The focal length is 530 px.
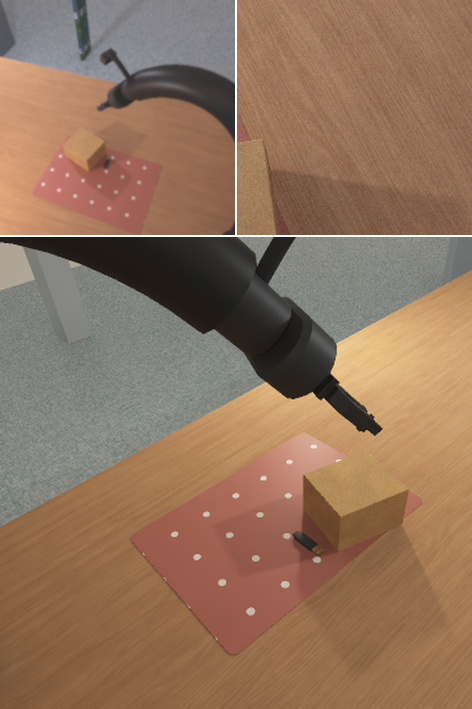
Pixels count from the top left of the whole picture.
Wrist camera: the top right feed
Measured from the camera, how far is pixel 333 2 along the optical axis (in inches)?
19.04

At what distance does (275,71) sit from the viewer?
17.84 inches

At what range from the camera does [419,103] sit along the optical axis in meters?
0.453

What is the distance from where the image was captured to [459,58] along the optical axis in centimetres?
47.3

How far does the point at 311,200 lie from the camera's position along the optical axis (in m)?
0.413

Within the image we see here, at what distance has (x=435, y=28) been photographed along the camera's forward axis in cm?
48.2
